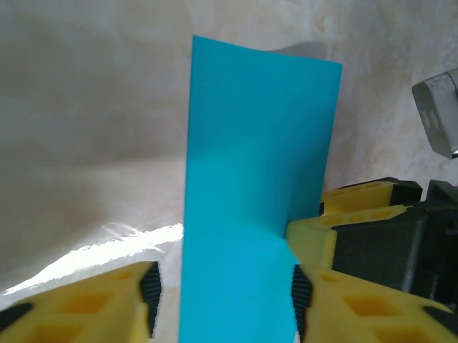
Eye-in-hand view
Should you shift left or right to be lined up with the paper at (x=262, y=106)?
right
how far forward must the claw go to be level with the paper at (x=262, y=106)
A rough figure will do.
0.07 metres
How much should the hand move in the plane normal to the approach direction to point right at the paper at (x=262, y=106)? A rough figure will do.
0.02 metres to the right, then 0.04 metres up
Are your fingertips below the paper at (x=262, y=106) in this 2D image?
yes
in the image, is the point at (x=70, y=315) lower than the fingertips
yes
